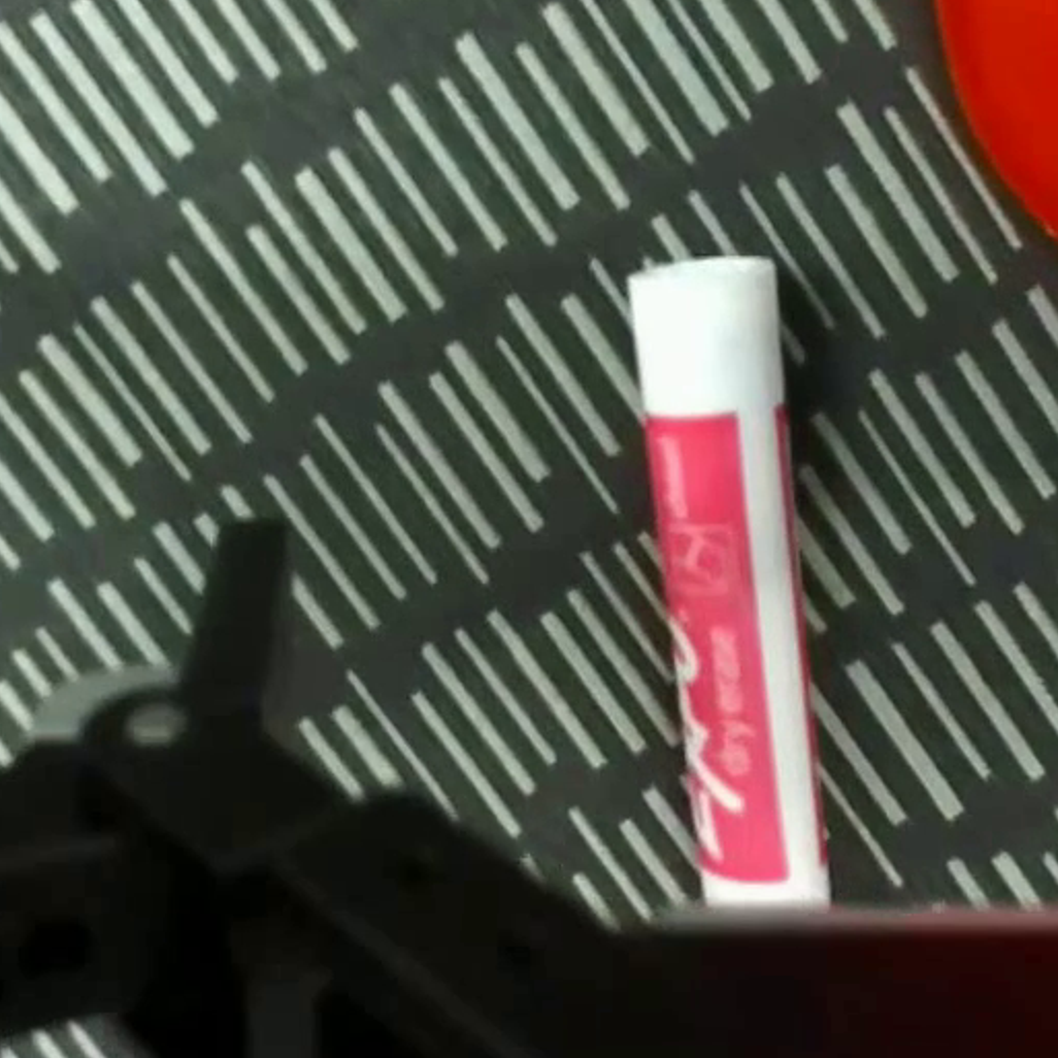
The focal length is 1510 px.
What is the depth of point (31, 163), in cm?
19.8
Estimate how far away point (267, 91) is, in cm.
19.6
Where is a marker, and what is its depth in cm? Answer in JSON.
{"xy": [731, 590], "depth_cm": 19.1}
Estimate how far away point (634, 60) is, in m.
0.20
